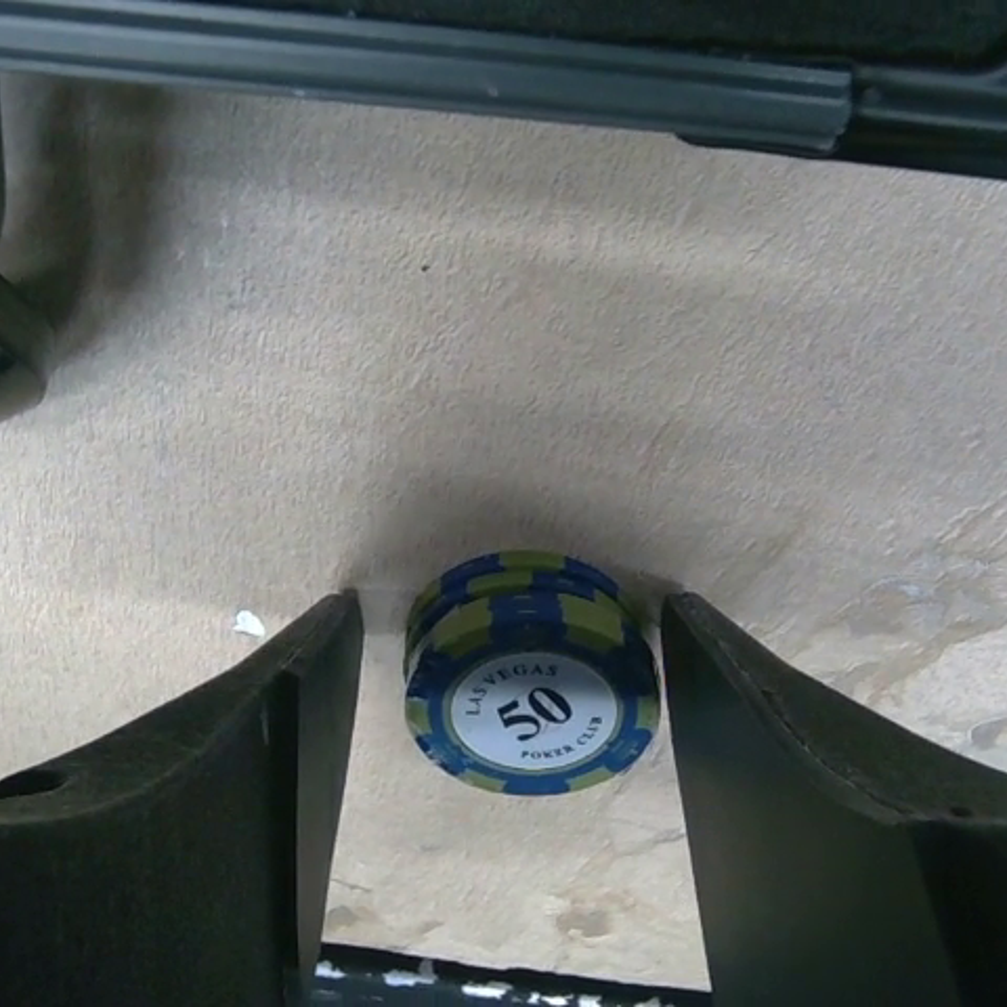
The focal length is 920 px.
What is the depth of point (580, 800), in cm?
18.1
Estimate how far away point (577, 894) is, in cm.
20.0
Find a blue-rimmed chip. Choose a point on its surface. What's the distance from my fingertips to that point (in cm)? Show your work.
Where the fingertips would meet: at (510, 611), depth ≈ 15.0 cm
Blue-rimmed chip: at (531, 676), depth ≈ 13.7 cm
Forward = object depth - fingertip depth = 13.7 - 15.0 = -1.3 cm
Right of the fingertips ≈ 0.3 cm
Down from the fingertips ≈ 0.8 cm
Straight-line distance = √(forward² + right² + down²) = √((-1.3)² + 0.3² + 0.8²) = 1.6 cm
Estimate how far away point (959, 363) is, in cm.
12.5
